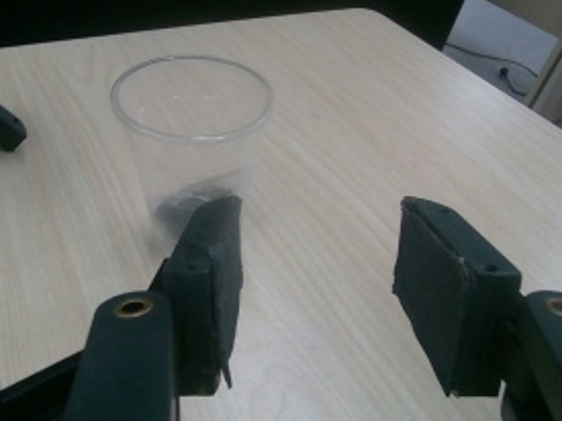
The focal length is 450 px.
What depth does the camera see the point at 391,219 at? 28.5 centimetres
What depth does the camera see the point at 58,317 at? 21.8 centimetres
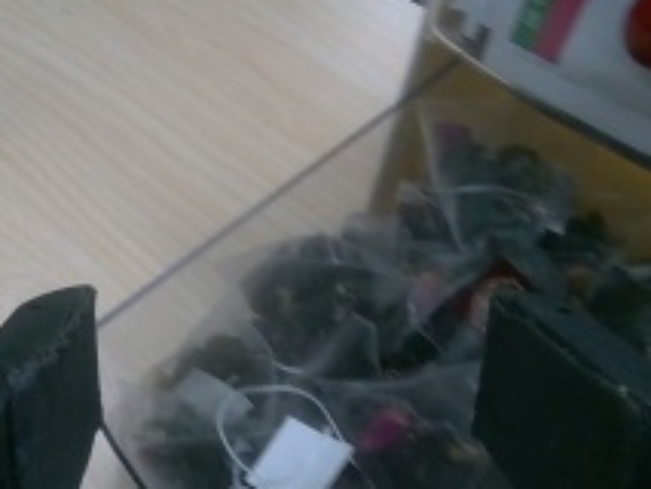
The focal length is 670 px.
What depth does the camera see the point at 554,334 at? 8.8 centimetres
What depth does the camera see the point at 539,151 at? 20.9 centimetres
